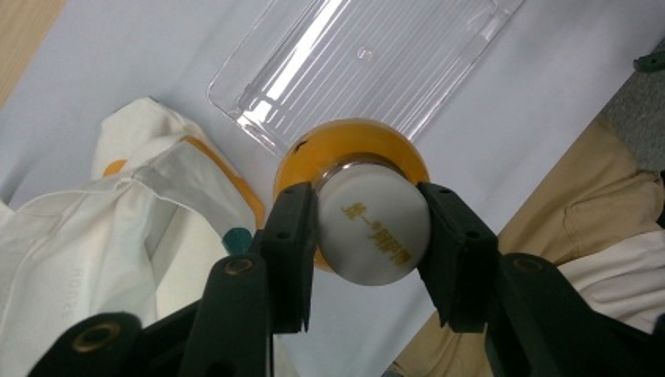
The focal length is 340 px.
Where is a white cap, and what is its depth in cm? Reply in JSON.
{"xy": [372, 206], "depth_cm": 8.9}
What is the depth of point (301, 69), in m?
0.342
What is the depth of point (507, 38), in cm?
34.5
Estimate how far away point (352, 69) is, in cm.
34.4
